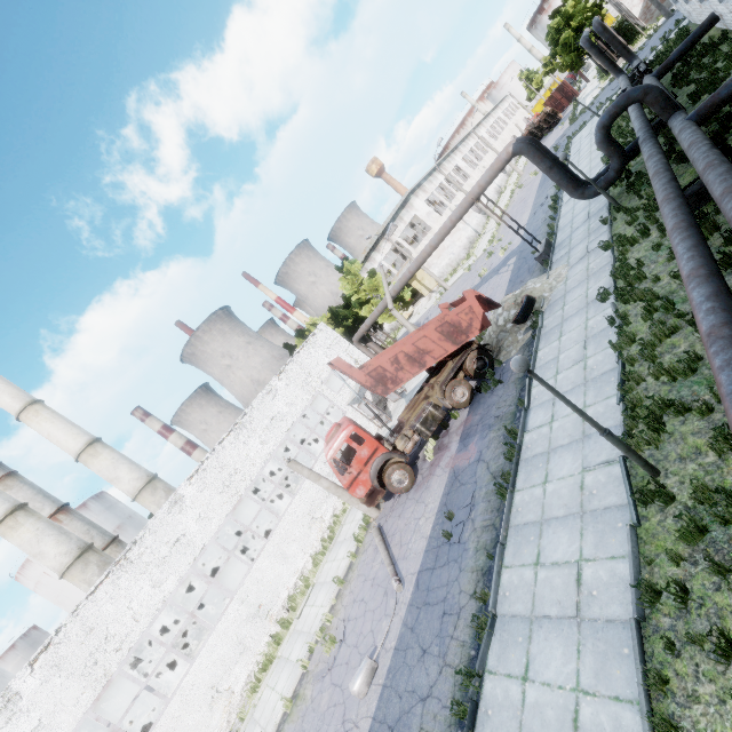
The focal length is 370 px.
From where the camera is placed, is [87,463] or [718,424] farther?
[87,463]

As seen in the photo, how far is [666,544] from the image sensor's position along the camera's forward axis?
5.82m

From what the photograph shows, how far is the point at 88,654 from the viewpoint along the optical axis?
46.5 feet

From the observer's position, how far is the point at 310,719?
10.8 m

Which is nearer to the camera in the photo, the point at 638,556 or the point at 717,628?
the point at 717,628

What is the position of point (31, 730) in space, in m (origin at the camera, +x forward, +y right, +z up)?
(12.70, -11.61, -12.64)

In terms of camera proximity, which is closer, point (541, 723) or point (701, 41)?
point (541, 723)

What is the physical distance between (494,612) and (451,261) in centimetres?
4177

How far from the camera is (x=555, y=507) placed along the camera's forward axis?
8180 mm

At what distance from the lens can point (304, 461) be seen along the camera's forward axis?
99.8ft

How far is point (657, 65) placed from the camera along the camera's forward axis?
85.1 feet

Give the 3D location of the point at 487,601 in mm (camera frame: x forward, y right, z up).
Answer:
(8086, 2691, -5193)

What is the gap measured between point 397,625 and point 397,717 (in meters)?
2.17

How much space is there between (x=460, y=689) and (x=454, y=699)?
0.20 metres

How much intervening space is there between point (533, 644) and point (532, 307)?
12.3 meters

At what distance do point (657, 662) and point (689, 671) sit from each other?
38 cm

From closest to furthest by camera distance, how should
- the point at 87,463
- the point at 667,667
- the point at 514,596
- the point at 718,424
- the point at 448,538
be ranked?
1. the point at 667,667
2. the point at 718,424
3. the point at 514,596
4. the point at 448,538
5. the point at 87,463

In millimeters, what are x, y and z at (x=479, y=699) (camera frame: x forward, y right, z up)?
(6781, 2109, -6177)

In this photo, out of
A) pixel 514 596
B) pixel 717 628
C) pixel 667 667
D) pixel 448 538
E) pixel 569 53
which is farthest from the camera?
pixel 569 53

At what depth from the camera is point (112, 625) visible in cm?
1485

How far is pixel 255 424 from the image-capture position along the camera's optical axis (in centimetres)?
2159

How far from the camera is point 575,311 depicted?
13086mm

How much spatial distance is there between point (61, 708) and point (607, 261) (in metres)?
25.7
